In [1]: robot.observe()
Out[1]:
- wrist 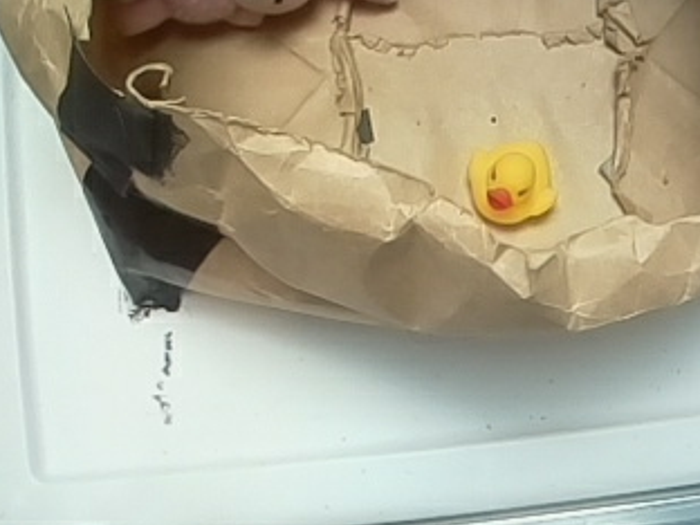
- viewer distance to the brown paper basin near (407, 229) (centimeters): 18.7
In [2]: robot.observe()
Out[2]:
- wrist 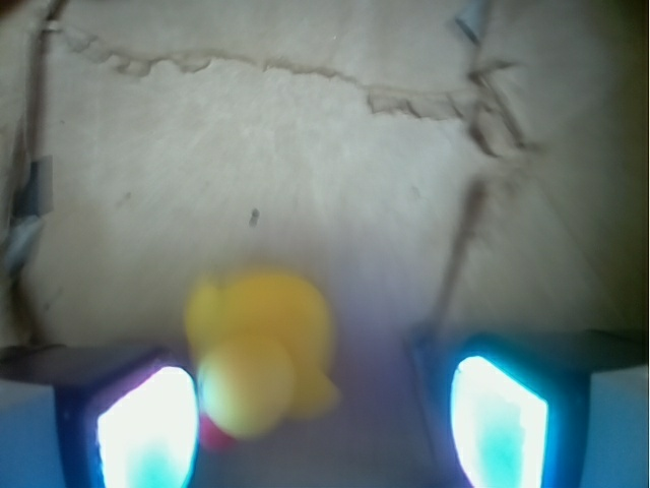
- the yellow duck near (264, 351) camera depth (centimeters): 6.8
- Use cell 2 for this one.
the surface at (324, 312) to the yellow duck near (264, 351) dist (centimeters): 1.8
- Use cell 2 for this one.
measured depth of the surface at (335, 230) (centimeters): 7.9
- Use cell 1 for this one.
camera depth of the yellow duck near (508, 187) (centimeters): 27.3
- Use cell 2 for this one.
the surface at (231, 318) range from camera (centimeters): 7.2
